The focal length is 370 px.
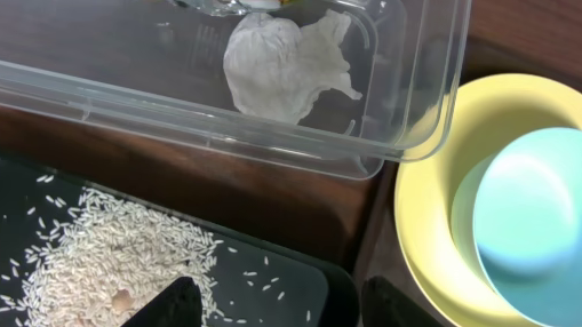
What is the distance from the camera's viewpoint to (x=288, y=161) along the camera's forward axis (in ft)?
0.86

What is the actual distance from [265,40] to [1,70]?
13.7 centimetres

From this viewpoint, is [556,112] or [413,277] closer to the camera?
[413,277]

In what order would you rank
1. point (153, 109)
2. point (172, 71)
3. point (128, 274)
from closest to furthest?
point (153, 109)
point (128, 274)
point (172, 71)

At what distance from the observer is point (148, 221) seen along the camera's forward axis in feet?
0.80

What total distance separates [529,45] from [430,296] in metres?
0.21

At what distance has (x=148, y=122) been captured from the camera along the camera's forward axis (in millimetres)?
253

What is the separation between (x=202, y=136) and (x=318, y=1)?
12.9cm

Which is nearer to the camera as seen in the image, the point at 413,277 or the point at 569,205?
the point at 413,277

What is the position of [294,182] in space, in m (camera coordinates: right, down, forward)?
(0.002, 0.013, 0.263)

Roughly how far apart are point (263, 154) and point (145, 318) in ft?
0.64

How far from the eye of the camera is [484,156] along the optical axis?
273 mm

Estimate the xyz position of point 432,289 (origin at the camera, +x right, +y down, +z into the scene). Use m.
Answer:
(0.094, 0.084, 0.250)

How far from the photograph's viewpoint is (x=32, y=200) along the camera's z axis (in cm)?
23.7

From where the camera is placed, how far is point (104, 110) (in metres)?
0.25

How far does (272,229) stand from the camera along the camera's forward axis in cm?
25.8

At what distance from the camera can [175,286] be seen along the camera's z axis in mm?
85

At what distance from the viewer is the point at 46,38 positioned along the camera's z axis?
0.824 ft

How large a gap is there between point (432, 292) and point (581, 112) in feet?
0.56

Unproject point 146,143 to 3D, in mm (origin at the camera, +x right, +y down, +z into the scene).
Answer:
(-100, -14, 254)

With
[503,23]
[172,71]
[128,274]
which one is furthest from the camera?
[503,23]

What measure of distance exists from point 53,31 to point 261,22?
0.15 metres

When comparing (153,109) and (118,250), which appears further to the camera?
(118,250)
